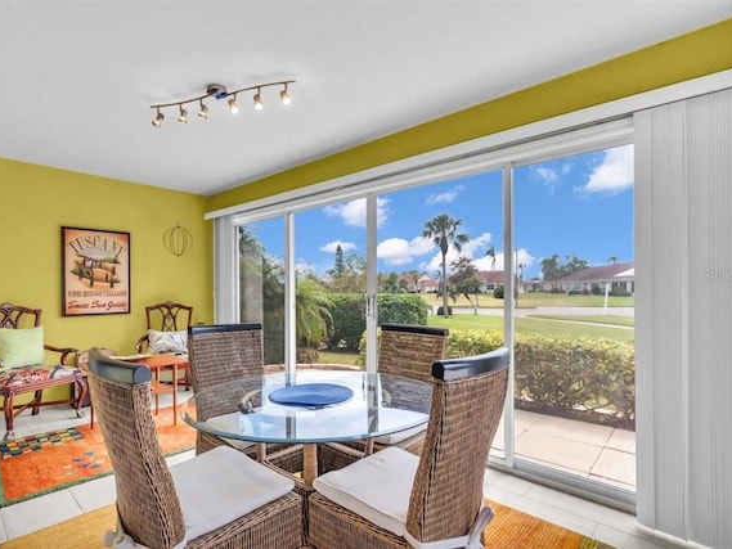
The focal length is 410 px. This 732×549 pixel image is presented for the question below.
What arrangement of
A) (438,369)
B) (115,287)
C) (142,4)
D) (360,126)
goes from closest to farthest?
(438,369), (142,4), (360,126), (115,287)

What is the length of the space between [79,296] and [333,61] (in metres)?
3.80

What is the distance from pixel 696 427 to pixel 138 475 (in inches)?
93.4

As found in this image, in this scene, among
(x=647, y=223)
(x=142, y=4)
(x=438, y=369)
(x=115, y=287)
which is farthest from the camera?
(x=115, y=287)

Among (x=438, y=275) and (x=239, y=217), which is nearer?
(x=438, y=275)

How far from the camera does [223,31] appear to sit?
197cm

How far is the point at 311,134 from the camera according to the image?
3334 mm

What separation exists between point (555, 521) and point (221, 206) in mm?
4696

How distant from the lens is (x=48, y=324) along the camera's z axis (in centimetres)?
411

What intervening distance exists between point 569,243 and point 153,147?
3.41 metres

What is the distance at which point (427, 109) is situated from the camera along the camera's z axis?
2900 mm

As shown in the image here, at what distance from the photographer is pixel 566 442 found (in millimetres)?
2724

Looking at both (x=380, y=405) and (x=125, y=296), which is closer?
(x=380, y=405)

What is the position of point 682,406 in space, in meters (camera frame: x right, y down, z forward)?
(1.51, 0.63, 2.01)

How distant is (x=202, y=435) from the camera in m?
2.24

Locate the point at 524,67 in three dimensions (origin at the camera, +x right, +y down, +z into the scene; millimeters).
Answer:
(890, -1169, 2350)

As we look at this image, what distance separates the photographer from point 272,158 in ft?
13.0

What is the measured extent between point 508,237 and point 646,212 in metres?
0.82

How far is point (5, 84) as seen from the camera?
7.91 ft

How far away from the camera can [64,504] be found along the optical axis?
232 centimetres

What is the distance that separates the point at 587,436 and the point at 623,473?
261 mm

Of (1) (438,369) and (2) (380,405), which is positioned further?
(2) (380,405)

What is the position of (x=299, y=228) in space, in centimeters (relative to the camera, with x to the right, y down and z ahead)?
(-74, -51, 453)
